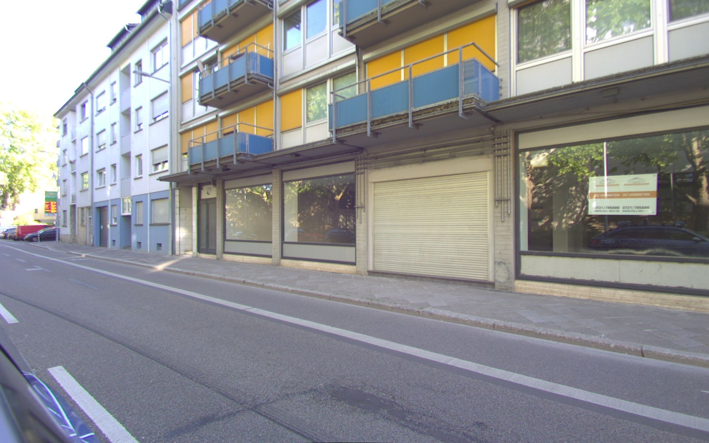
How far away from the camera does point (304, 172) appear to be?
1241 cm

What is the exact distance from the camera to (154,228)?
2049 centimetres

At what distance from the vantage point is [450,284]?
8.76 metres

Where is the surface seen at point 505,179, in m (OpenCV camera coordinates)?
(3.35, -0.85, 7.86)

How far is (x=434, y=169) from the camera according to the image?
911cm

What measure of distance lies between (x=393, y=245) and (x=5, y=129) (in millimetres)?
95785

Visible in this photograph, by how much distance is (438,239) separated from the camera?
9.04m

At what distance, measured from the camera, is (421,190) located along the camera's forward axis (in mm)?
9364

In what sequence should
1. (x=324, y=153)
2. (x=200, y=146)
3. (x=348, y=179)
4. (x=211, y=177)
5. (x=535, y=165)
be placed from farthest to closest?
(x=211, y=177), (x=200, y=146), (x=348, y=179), (x=324, y=153), (x=535, y=165)

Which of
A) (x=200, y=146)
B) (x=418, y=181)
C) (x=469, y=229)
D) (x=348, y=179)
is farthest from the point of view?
(x=200, y=146)

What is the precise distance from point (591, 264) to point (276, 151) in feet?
28.9

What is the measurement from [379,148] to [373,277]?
11.4 ft

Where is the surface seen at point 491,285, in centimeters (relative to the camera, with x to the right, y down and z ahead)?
(314, 141, 811)

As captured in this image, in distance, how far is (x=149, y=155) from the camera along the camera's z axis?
21.1m

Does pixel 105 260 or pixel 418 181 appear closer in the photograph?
pixel 418 181

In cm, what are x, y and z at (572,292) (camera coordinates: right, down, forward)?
(431, 136, 712)

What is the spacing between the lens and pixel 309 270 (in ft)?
39.3

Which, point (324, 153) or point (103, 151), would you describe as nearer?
point (324, 153)

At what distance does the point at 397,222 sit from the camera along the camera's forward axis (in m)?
9.85

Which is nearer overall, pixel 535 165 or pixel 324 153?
pixel 535 165

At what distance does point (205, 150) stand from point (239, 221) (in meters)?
3.68

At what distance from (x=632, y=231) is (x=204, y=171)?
19.5 metres

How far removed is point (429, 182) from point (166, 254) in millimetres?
15712
